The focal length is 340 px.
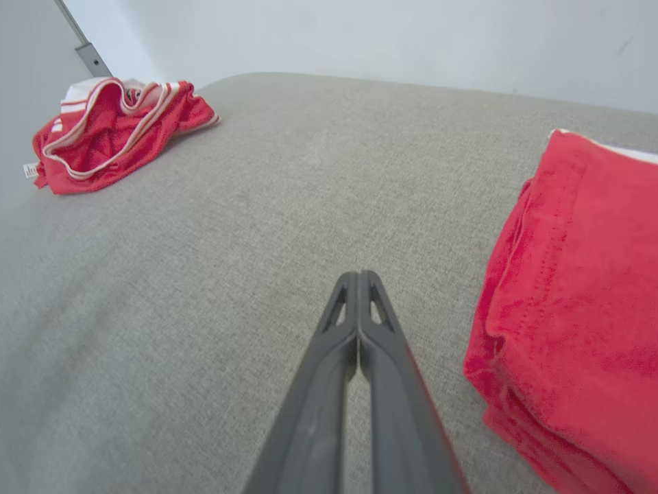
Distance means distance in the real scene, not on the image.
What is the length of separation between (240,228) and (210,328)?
0.079m

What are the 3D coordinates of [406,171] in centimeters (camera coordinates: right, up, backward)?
(5.7, 5.6, -24.5)

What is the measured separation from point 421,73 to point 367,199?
1.398 ft

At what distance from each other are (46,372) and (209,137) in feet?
0.834

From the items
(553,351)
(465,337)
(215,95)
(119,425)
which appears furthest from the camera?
(215,95)

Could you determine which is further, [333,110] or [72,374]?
[333,110]

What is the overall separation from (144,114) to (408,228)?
33.9 centimetres

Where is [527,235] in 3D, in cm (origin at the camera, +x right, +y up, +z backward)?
(7.7, 0.5, -12.0)

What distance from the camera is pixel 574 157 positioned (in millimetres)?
134

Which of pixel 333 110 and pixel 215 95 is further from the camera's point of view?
pixel 215 95

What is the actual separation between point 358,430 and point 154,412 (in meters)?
0.116

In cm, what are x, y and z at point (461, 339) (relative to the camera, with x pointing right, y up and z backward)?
(6.4, -4.5, -15.1)

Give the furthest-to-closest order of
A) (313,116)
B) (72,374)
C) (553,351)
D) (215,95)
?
(215,95)
(313,116)
(72,374)
(553,351)

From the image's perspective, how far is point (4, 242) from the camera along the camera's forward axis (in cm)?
37.3

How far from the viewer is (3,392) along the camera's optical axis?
0.781 ft

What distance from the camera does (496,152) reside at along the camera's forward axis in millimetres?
239

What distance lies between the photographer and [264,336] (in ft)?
0.613

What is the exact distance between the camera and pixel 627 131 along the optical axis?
9.03 inches

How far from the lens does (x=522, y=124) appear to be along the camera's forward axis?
26.2cm

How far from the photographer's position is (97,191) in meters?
0.367

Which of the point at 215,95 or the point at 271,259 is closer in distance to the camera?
the point at 271,259

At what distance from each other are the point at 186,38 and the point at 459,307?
98.8 cm

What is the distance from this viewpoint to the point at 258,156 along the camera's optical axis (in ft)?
1.036
